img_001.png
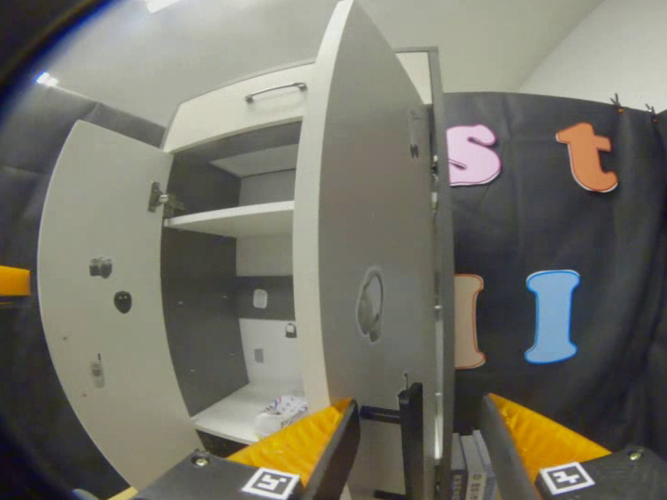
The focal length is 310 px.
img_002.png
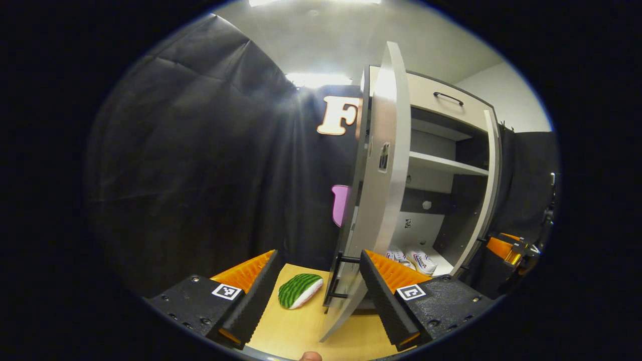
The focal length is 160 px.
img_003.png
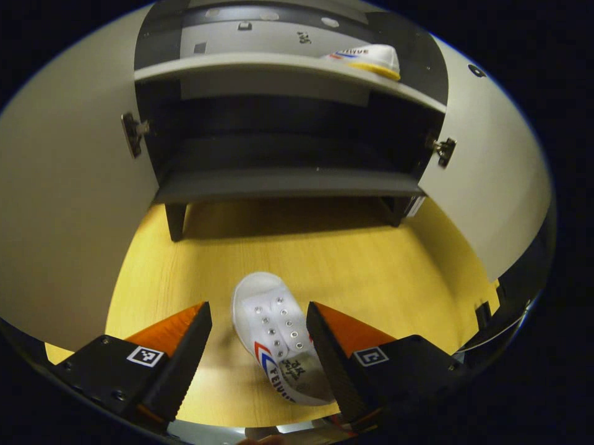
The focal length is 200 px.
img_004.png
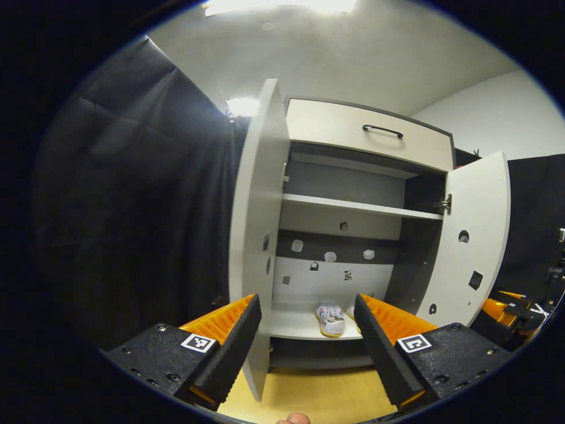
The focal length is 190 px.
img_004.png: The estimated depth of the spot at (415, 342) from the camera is 5 centimetres.
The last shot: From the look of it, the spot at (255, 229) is 23 centimetres from the camera.
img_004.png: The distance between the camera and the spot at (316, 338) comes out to 44 centimetres.
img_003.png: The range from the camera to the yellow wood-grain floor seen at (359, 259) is 34 centimetres.
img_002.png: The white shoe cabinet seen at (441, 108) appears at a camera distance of 32 centimetres.
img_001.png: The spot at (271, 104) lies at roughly 44 centimetres from the camera.
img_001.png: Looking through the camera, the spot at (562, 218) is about 60 centimetres away.
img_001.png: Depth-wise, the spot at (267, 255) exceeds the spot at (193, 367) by 19 centimetres.
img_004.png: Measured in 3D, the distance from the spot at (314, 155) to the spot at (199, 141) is 56 centimetres.
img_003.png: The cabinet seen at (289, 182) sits 28 centimetres from the camera.
